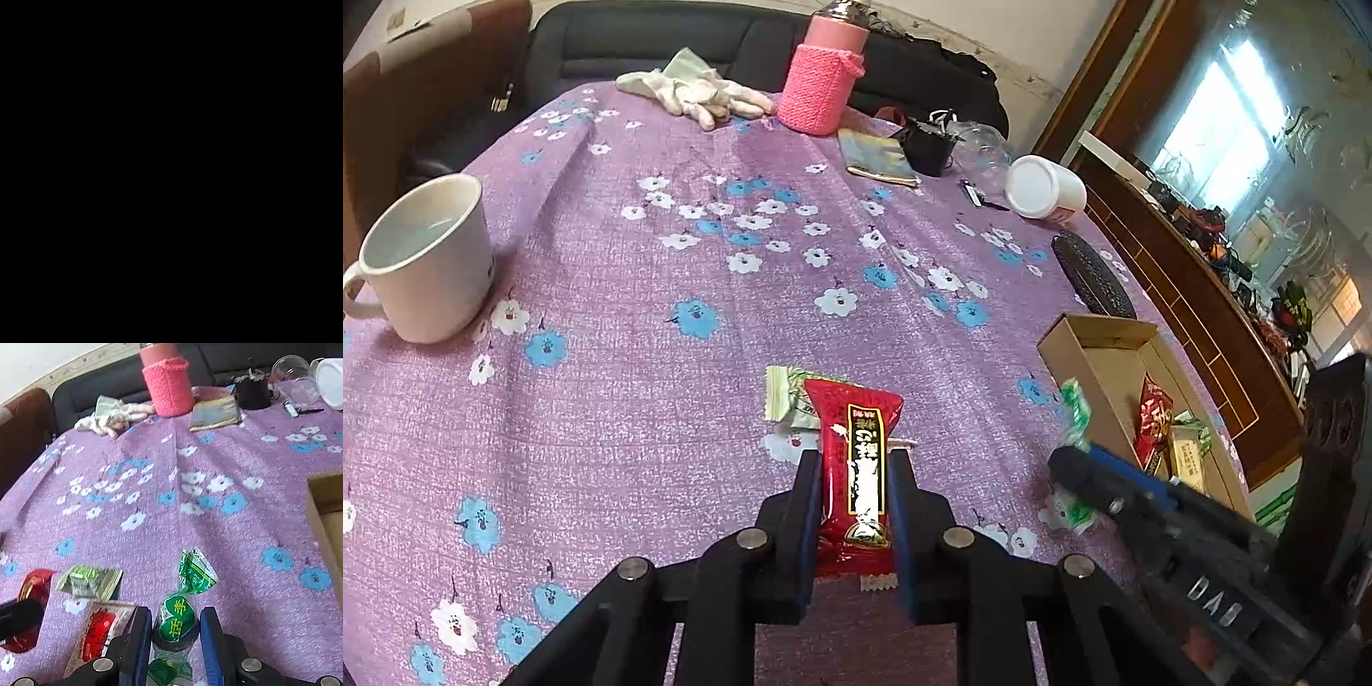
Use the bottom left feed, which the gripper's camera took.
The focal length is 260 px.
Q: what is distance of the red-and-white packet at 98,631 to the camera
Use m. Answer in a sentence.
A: The estimated depth of the red-and-white packet at 98,631 from the camera is 0.170 m.
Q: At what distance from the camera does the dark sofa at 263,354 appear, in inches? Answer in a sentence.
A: The depth of the dark sofa at 263,354 is 43.8 in.
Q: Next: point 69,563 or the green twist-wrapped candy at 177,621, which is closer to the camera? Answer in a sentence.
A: Of the two, point 69,563 and the green twist-wrapped candy at 177,621, the one nearest the camera is the green twist-wrapped candy at 177,621.
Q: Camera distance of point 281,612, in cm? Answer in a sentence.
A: From the viewpoint of this photo, point 281,612 is 15.1 cm away.
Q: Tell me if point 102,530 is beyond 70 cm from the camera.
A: no
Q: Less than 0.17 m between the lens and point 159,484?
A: no
